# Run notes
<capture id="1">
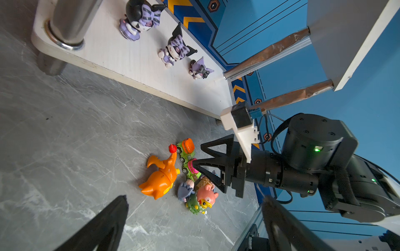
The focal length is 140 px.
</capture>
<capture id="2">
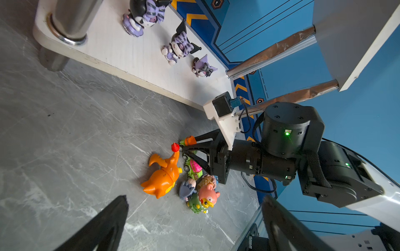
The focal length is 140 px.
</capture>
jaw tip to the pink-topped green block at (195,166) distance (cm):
21.7
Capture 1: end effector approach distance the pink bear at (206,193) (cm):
13.4
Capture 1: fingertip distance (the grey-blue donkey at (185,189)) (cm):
20.1
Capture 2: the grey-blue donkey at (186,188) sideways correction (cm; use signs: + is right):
-1.3
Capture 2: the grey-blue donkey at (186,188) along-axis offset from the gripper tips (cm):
13.2
